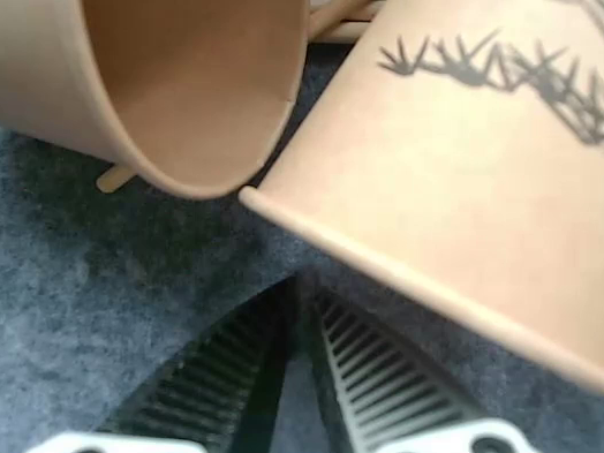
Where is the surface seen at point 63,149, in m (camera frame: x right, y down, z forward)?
(-0.067, -0.022, 0.150)

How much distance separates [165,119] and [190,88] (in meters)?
0.011

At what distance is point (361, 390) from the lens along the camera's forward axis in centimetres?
9.0

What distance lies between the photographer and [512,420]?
0.421 feet

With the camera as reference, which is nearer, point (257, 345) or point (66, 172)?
point (257, 345)

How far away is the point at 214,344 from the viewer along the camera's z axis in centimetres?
10.7

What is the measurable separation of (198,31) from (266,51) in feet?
0.057

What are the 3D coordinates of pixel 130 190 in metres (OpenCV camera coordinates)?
(-0.047, -0.010, 0.146)

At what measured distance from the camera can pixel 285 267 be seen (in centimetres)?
13.9

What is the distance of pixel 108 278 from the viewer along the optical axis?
0.476 feet

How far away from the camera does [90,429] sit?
143 millimetres

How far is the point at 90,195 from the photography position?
148 mm

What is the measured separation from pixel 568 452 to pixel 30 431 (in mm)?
139

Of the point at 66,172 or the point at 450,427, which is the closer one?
the point at 450,427

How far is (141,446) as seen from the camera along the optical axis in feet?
0.245

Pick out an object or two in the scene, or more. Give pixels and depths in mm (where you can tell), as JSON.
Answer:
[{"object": "bamboo-print cup", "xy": [495, 165]}, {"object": "open-mouthed cup", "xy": [183, 50], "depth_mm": 126}]

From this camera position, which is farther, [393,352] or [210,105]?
[210,105]

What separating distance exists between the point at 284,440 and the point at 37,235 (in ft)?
0.288
